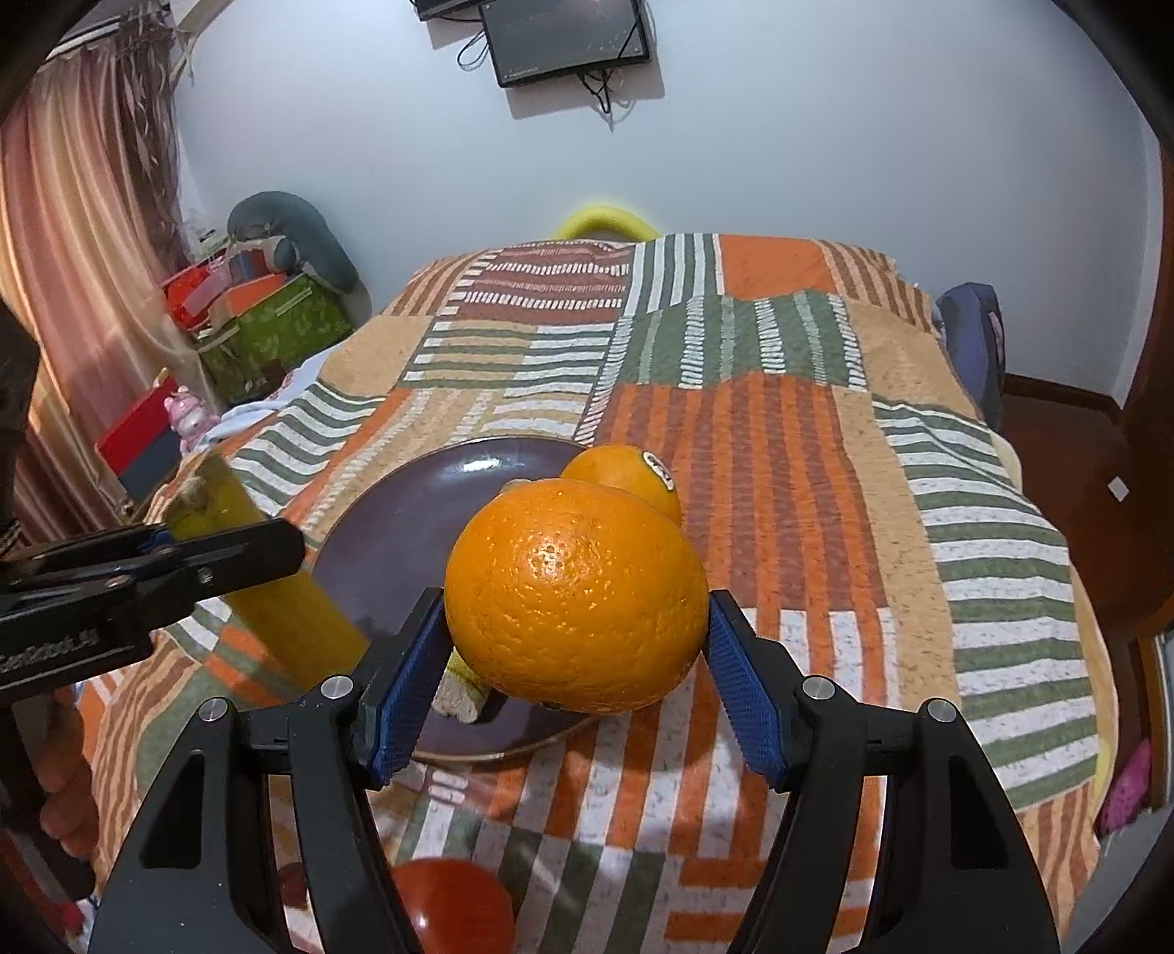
How wide is the orange located at (577, 597) where the fingers would close on it? 0.062 metres
What's the camera's distance to the orange located at (577, 597)? 0.089 metres
If you measured straight from the orange located at (577, 597) to the purple plate located at (389, 548) with a ruler, what would you get? 0.185 metres
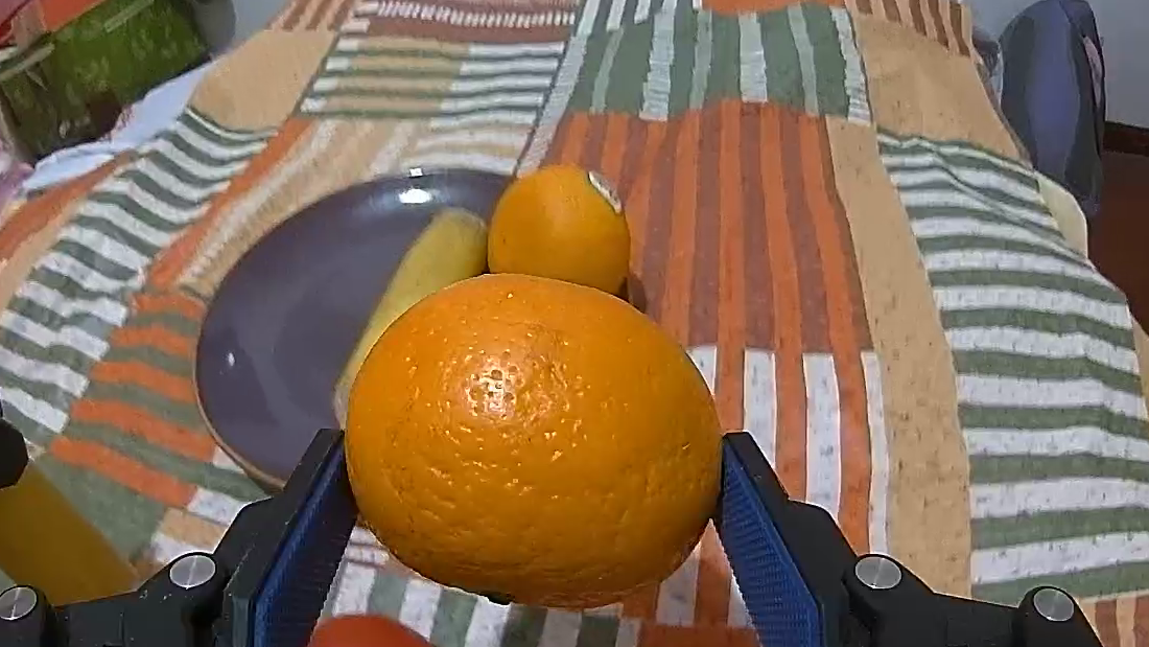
What's the camera's distance to the bedspread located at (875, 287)? 0.256 metres
If you measured straight from the orange located at (534, 443) to the bedspread located at (875, 287) with a ruler, what would you get? 0.229 metres
